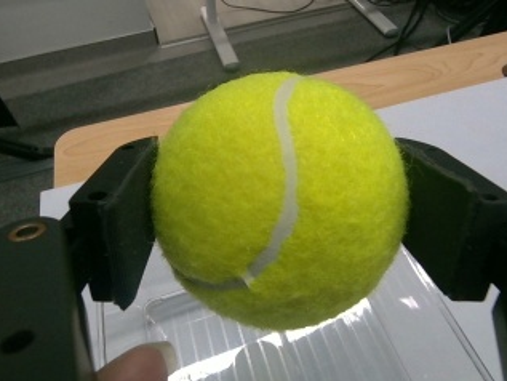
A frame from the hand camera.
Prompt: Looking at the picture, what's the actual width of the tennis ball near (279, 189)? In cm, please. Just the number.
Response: 6.8

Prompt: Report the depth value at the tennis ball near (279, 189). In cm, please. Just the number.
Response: 7.7

